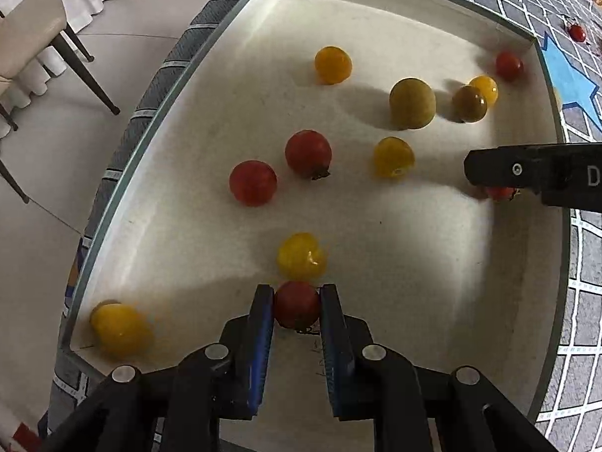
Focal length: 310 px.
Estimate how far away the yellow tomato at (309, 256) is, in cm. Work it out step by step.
Real size ≈ 2.1 cm
Opposite edges: (277, 253), (327, 259)
Size in the image = √((327 - 277)² + (259 - 253)²) = 50 px
Depth = focal length · real size / size in the image = 310 · 2.1 / 50 = 13.0 cm
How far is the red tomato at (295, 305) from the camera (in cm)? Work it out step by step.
Real size ≈ 2.0 cm
Opposite edges: (295, 331), (297, 280)
Size in the image = √((297 - 295)² + (331 - 280)²) = 51 px
Depth = focal length · real size / size in the image = 310 · 2.0 / 51 = 12.2 cm
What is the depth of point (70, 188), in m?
0.766
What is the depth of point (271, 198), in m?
0.146
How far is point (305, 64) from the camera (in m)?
0.174
